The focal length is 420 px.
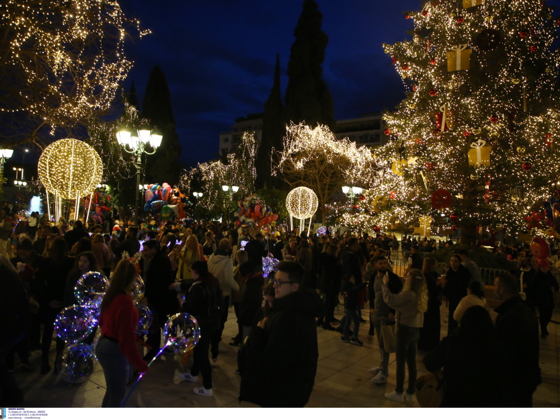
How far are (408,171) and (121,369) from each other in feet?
44.3

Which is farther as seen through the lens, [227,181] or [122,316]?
[227,181]

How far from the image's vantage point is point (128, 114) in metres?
35.1

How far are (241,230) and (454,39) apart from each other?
9.85m

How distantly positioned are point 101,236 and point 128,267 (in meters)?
3.34

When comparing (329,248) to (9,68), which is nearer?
(329,248)

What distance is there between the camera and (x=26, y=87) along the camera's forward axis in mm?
9983

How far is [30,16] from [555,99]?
50.8 ft

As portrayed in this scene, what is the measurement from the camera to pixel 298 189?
20.4 m

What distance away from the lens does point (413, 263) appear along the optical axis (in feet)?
31.3

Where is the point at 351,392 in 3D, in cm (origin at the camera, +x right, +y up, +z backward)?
(84, -215, -495)

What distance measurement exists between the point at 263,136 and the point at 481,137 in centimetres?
2937

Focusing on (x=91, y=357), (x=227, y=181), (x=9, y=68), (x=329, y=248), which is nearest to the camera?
(x=91, y=357)

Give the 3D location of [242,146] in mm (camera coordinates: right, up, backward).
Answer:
(-3832, 6491, -42712)

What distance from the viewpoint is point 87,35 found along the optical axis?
9.87m

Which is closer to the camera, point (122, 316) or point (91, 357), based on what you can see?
point (122, 316)

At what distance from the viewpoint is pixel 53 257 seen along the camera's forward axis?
523cm

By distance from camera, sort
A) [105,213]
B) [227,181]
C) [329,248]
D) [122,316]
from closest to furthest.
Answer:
[122,316] < [329,248] < [105,213] < [227,181]

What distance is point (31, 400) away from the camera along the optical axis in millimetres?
4267

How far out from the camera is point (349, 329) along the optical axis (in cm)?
726

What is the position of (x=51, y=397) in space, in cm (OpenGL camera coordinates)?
(-239, -196, -437)

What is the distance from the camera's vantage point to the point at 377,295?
19.8 ft

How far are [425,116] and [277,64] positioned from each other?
3437 cm
